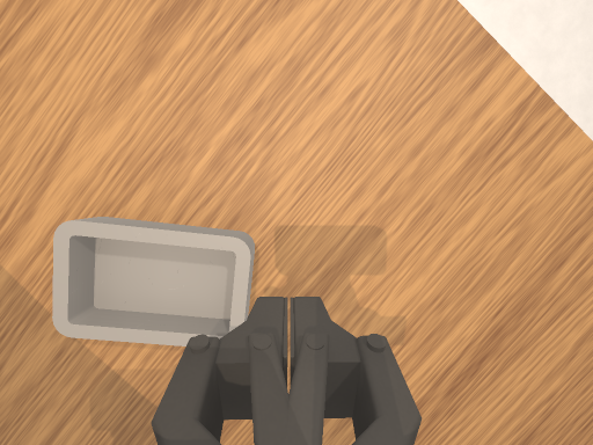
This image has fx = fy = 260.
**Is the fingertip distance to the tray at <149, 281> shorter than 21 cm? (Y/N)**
Y.

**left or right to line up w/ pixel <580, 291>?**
For pixel <580, 291>, it's right.

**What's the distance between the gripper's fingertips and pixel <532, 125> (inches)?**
Estimated at 7.7 in.

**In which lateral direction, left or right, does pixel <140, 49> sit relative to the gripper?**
From what I can see, left.

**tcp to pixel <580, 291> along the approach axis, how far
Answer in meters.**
About 0.075 m, forward only.

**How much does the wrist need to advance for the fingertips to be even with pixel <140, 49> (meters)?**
It's 0.107 m.

